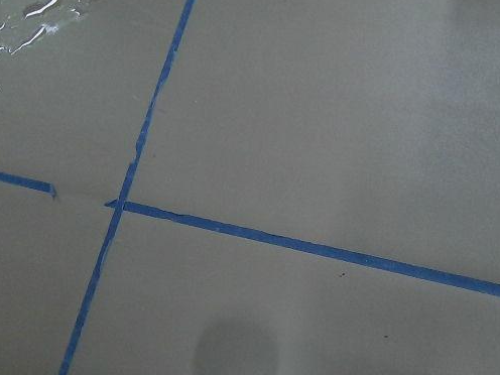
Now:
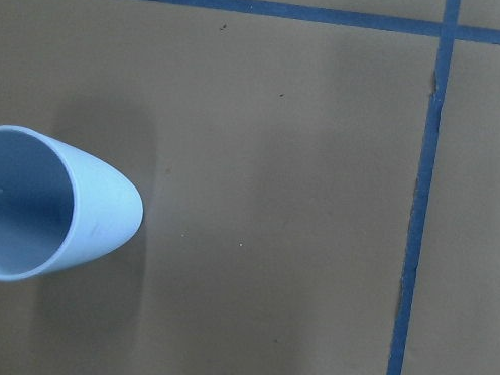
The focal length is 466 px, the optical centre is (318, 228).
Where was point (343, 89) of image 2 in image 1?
[439, 338]
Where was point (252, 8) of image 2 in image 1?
[366, 262]
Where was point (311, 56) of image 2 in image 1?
[413, 307]
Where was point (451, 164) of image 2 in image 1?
out of view
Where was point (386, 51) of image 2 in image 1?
[479, 310]
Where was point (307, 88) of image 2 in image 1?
[408, 333]
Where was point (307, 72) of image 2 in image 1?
[409, 319]
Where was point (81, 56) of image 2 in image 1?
[228, 285]
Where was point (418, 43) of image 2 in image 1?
out of view
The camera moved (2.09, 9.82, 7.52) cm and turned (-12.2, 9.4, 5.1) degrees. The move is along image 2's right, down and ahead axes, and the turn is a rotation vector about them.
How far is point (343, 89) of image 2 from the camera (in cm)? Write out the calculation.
Match in image 1: (439, 338)
Lens distortion: small
Corrected for the turn = (439, 338) rotated by (12.2, -9.4, -5.1) degrees = (362, 228)
Parallax in y = 228 - 89 = 139 px
Pixels from centre = 228 - 228 = 0 px
Depth = (focal length * move down - pixels from centre * move ahead) / parallax = (466 * 9.82 - 0 * 7.52) / 139 = (4576.12 - 0) / 139 = 4576.12 / 139 = 32.9 cm
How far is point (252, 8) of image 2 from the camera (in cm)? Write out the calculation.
Match in image 1: (366, 262)
Lens distortion: small
Corrected for the turn = (366, 262) rotated by (12.2, -9.4, -5.1) degrees = (288, 161)
Parallax in y = 161 - 8 = 153 px
Pixels from centre = 161 - 228 = -67 px
Depth = (focal length * move down - pixels from centre * move ahead) / parallax = (466 * 9.82 - (-67) * 7.52) / 153 = (4576.12 - (-503.84)) / 153 = 5079.96 / 153 = 33.2 cm
